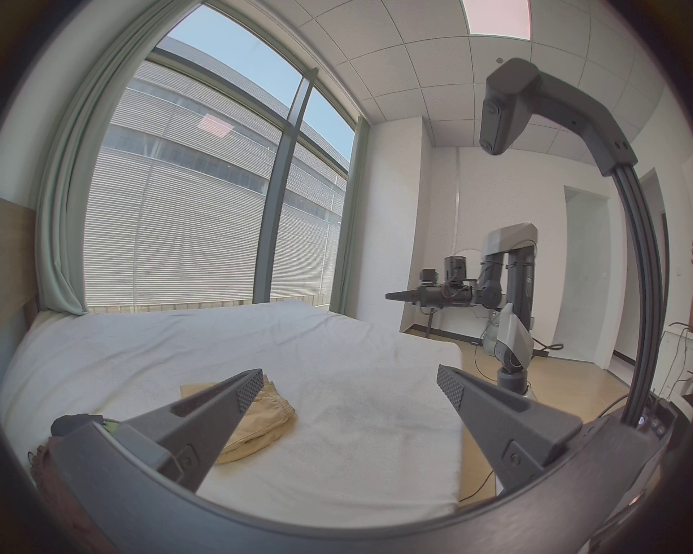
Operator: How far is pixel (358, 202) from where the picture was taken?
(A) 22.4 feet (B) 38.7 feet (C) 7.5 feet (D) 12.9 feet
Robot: C
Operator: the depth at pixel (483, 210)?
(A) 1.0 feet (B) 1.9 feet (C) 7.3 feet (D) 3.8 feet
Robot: C
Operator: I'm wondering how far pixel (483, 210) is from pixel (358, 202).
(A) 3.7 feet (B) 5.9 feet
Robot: B
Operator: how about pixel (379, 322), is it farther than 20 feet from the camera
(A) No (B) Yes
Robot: A
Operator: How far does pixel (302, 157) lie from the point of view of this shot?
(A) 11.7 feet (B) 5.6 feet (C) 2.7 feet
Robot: B
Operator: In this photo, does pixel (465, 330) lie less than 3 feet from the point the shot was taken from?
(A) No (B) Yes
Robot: A
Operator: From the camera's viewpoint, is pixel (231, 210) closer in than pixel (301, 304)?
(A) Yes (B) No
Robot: A
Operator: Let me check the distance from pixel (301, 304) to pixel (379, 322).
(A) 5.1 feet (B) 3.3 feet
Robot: B
